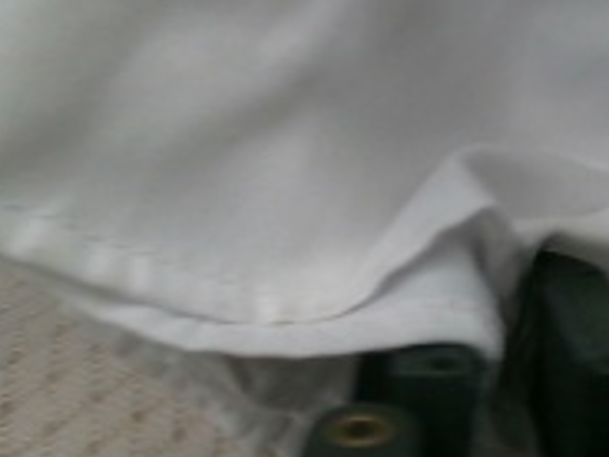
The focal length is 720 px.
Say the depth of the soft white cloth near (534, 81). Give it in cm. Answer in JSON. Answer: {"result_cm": 9.8}
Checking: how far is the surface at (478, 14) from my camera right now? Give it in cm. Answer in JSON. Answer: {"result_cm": 9.5}
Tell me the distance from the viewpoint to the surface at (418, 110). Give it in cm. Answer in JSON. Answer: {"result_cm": 9.6}
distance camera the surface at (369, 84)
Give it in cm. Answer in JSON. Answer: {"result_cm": 9.4}
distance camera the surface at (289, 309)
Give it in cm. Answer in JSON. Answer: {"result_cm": 9.2}
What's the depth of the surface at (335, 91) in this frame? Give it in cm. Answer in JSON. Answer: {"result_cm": 9.4}
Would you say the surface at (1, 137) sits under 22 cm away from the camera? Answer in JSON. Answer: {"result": true}
